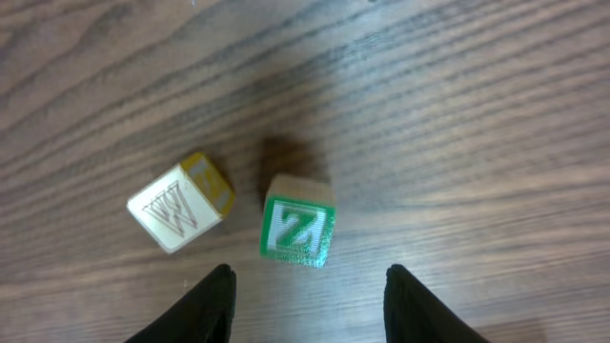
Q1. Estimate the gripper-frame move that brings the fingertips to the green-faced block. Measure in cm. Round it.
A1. Left 0 cm; up 0 cm; forward 4 cm.

